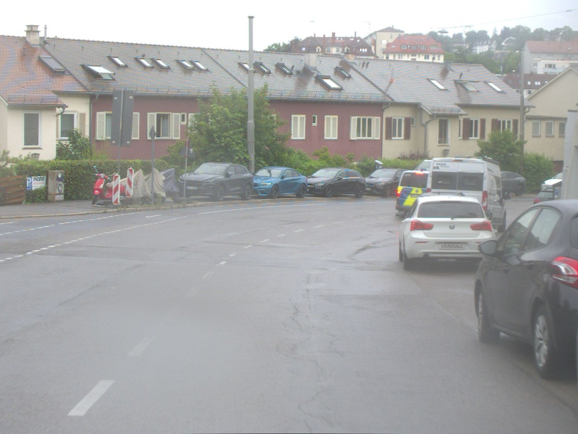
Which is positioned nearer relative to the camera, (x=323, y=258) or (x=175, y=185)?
(x=323, y=258)

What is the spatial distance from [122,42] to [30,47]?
6981 mm

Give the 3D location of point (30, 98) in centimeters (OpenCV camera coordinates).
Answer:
(-1248, -565, 5967)

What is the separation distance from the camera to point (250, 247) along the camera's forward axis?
28689mm

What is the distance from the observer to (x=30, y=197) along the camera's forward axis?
44.9 metres

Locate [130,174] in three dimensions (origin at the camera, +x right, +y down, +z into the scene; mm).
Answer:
(-5591, -1497, 43722)

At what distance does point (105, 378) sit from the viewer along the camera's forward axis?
32.0 ft

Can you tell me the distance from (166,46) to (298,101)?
8.52m

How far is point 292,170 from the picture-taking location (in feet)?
187

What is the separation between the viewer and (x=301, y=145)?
6215 centimetres

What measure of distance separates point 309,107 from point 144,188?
31261mm

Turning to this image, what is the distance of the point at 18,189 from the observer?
45390 mm

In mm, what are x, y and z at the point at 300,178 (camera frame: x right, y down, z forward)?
(507, -1766, 57139)

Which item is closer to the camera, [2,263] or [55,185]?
[2,263]

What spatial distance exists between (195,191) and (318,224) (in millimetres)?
9698

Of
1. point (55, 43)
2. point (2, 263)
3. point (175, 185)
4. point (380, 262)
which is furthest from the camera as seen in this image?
point (55, 43)

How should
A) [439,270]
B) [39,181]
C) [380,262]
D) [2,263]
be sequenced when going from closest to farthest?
[2,263] → [439,270] → [380,262] → [39,181]

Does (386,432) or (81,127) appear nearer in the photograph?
(386,432)

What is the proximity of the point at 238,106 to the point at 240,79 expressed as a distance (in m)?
9.14

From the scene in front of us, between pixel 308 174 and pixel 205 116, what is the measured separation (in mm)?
12822

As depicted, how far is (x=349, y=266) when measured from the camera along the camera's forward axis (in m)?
24.1

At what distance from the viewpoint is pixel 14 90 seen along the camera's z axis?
59605 millimetres

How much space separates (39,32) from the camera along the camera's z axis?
66083mm
